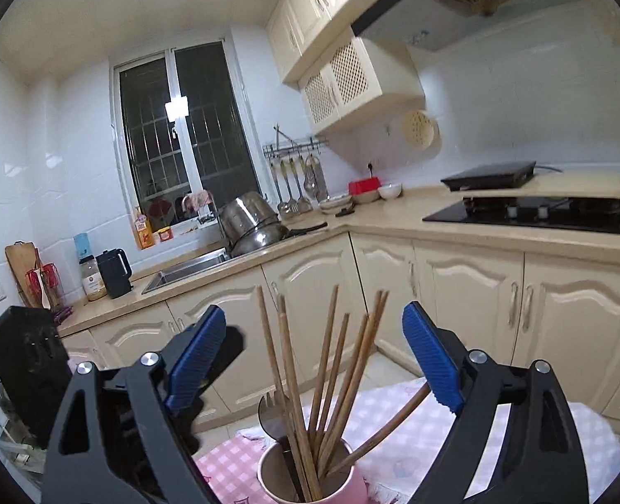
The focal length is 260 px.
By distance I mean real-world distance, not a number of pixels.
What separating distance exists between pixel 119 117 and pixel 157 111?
0.28 metres

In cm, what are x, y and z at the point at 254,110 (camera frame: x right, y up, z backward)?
(-37.6, 92.9, -148.0)

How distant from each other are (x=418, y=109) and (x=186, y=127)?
1.44 m

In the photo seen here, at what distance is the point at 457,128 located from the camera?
99.0 cm

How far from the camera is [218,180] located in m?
1.55

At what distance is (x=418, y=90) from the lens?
1.04m

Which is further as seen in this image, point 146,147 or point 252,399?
point 146,147

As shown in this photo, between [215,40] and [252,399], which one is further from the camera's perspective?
[215,40]

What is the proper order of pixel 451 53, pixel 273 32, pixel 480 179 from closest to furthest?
pixel 480 179 → pixel 451 53 → pixel 273 32

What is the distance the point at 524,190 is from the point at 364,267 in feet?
2.60

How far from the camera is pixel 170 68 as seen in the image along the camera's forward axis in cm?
124.8

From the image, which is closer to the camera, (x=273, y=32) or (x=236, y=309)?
(x=236, y=309)

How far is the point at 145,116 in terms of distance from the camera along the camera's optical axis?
1.27 m

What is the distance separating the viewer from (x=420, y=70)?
1.00 meters

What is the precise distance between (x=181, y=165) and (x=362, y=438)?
167.8cm

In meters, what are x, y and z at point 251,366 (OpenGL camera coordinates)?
(-0.270, -0.531, -1.083)

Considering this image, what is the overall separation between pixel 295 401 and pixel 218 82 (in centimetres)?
190.0

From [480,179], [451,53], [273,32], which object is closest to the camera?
[480,179]

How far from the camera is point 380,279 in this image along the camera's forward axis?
3.558ft

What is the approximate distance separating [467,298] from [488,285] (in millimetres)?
103

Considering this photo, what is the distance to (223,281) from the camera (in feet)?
3.25

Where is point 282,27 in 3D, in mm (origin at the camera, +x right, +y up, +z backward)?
(-190, 1457, -1182)

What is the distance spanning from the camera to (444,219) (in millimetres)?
750
